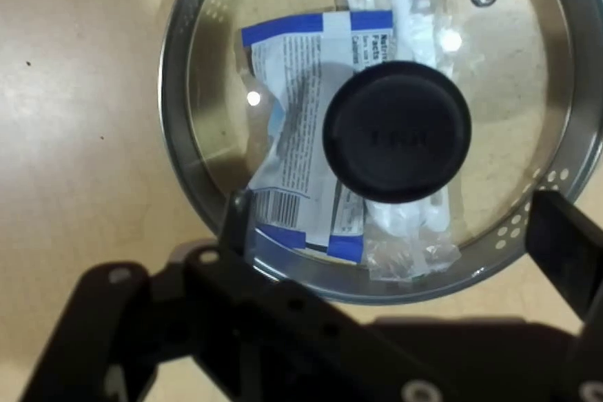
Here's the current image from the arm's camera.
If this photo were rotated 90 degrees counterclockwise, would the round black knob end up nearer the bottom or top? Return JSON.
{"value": "top"}

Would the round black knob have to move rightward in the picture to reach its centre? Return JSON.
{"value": "no"}

